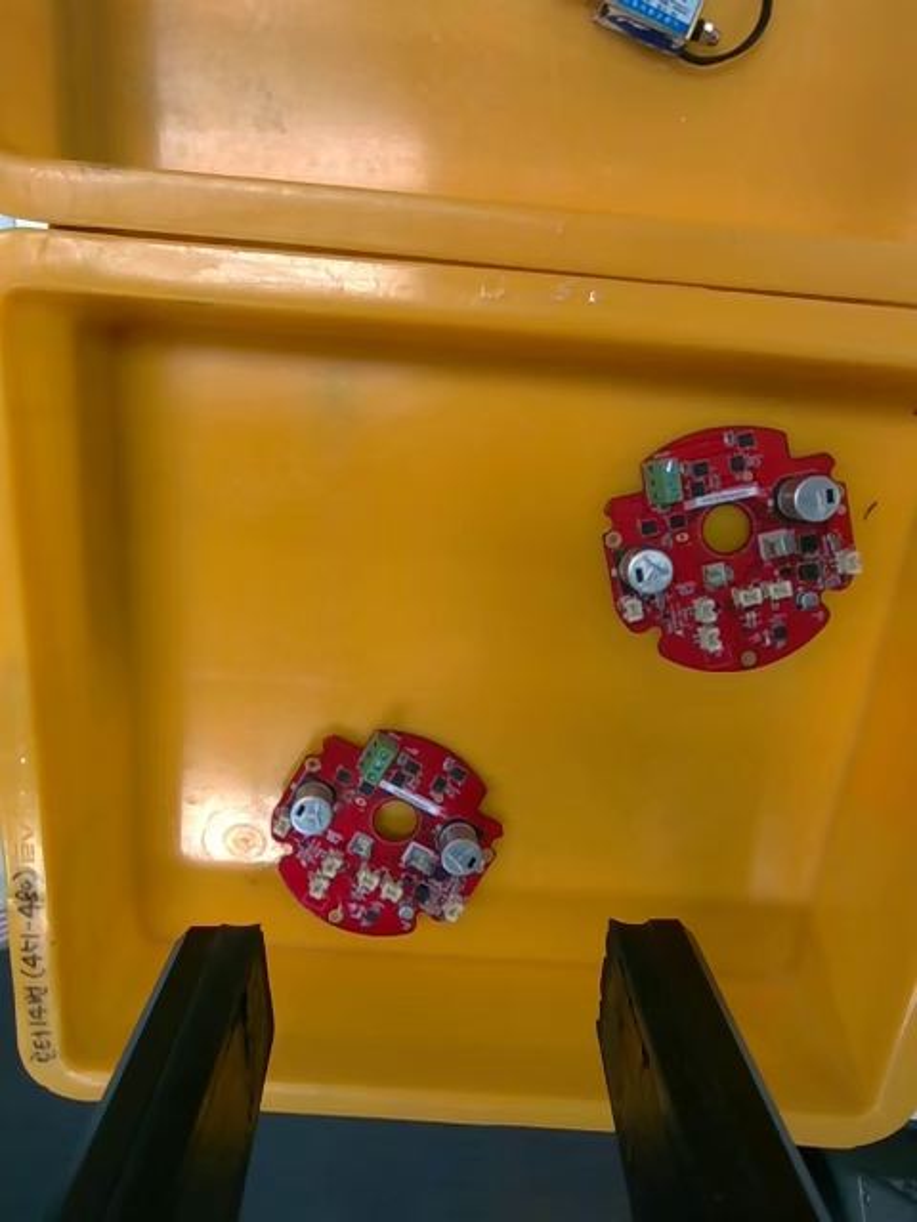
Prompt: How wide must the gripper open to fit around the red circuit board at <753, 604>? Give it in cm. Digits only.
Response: 9.1

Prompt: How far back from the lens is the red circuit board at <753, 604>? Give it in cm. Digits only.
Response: 27.8

